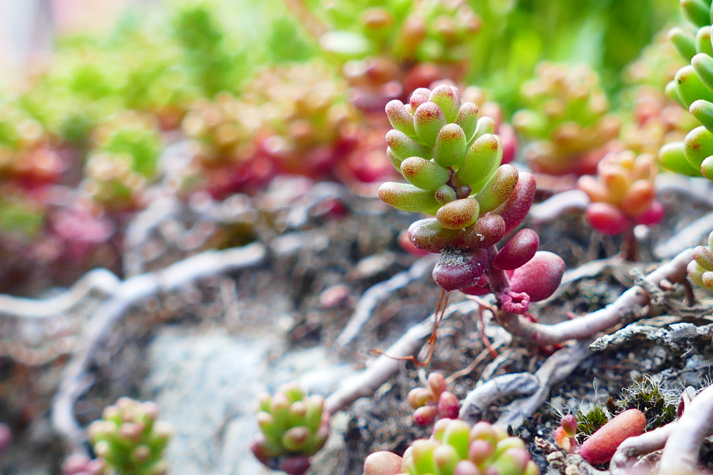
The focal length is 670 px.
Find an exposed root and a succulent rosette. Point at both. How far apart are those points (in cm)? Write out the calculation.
Exposed root: pixel (600, 316), depth ≈ 10.7 cm
Succulent rosette: pixel (464, 196), depth ≈ 9.6 cm
Gap across the image ≈ 3.0 cm
Depth gap = 10.7 − 9.6 = 1.1 cm
Straight-line distance = √(gap across the image² + depth gap²) = √(3.0² + 1.1²) = 3.2 cm
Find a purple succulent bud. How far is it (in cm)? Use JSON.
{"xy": [518, 202], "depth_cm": 9.7}
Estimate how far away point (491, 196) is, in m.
0.09
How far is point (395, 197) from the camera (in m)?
0.10
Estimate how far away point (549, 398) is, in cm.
10.8
